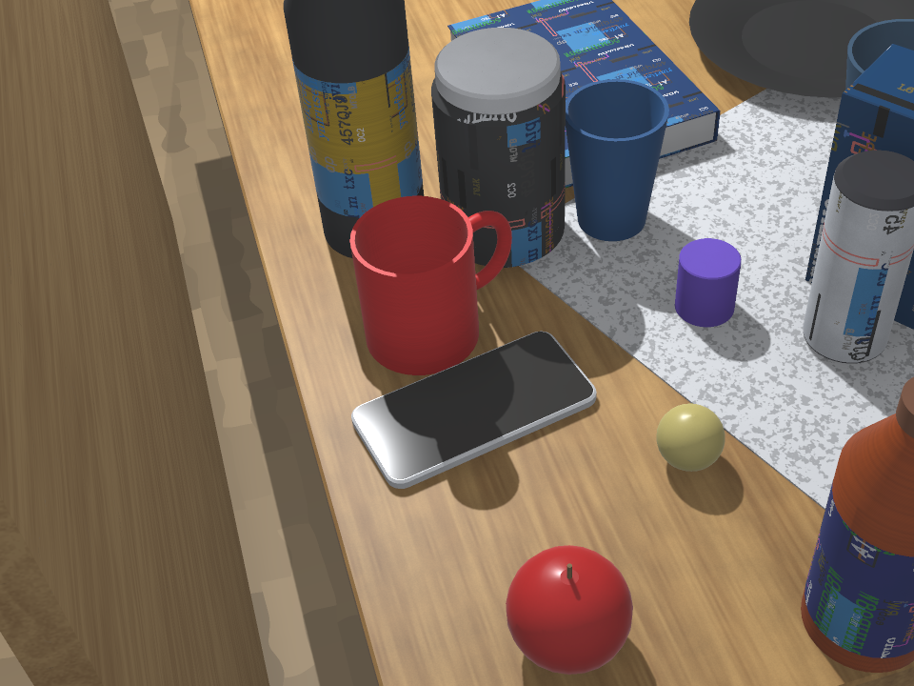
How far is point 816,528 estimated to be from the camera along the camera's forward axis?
0.70 m

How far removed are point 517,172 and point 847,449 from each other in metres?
0.31

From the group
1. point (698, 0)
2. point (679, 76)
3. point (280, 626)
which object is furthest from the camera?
point (280, 626)

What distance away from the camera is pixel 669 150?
0.94m

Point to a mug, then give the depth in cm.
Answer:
(429, 302), 75.2 cm

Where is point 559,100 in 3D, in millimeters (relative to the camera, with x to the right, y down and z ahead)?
(65, -154, 782)

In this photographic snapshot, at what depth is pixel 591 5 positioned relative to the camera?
3.406 feet

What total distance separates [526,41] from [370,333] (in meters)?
0.21

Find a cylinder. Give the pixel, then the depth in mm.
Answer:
(707,282), 781 mm

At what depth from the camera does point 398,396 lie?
0.78 meters

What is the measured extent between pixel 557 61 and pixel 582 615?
0.36 m

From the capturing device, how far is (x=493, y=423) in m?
0.76

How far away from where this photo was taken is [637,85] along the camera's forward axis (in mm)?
840

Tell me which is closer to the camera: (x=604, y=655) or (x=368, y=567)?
(x=604, y=655)

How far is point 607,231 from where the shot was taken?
0.87m

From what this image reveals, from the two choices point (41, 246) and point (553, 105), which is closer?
point (41, 246)

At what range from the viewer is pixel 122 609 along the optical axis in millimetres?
502

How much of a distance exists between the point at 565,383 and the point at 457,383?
68 millimetres

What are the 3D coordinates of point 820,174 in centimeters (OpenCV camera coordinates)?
(26.9, -12.5, 91.2)
